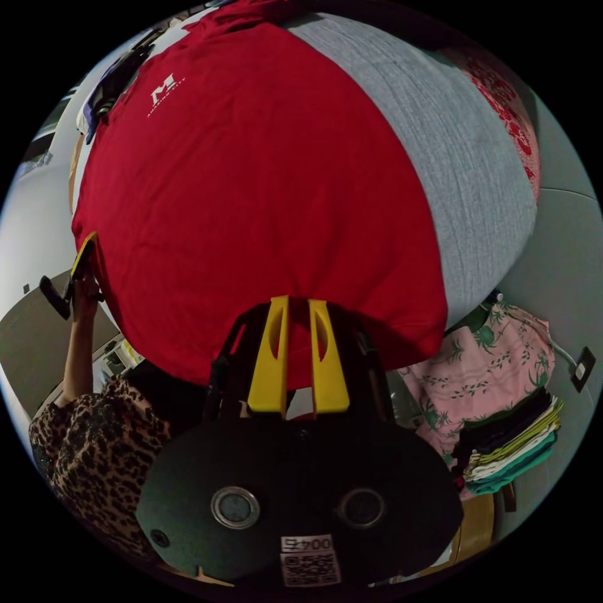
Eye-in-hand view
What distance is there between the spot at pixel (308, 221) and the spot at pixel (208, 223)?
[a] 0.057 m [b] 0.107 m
b
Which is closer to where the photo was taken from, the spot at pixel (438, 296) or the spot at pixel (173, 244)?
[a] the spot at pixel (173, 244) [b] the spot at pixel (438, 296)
b
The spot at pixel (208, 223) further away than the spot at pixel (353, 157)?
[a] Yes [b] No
a
